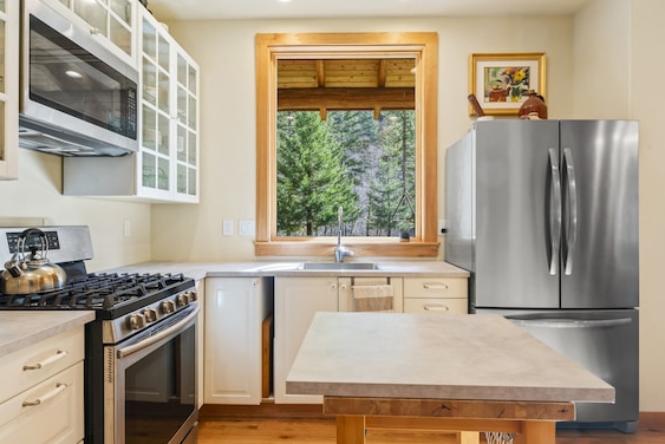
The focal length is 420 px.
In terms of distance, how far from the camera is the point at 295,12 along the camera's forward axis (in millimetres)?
3075

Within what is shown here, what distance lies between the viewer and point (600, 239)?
237cm

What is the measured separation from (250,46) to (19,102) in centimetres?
207

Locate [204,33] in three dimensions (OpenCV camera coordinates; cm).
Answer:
(-97, -143, 319)

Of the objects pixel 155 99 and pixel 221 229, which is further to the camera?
pixel 221 229

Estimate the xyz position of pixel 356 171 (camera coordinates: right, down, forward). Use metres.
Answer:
(0.19, -0.40, 3.36)

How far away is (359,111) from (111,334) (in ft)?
8.32

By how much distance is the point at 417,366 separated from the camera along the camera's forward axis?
0.96 metres

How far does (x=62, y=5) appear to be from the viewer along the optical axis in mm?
1613

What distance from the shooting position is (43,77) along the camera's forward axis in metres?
1.50

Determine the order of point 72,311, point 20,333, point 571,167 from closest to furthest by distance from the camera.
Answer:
1. point 20,333
2. point 72,311
3. point 571,167

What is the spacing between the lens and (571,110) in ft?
10.3

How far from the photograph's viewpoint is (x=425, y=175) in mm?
3155

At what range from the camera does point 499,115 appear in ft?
10.4

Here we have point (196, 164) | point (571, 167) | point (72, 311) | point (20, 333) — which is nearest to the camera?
point (20, 333)

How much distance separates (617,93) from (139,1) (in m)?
2.91

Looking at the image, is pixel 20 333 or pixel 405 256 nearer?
pixel 20 333

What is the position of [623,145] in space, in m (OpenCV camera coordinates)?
(1.65, -0.43, 2.36)

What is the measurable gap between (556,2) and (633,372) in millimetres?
2491

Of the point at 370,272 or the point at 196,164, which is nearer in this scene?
the point at 370,272

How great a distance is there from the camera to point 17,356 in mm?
1107

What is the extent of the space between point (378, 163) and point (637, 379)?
85.7 inches

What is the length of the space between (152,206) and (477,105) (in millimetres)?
2512
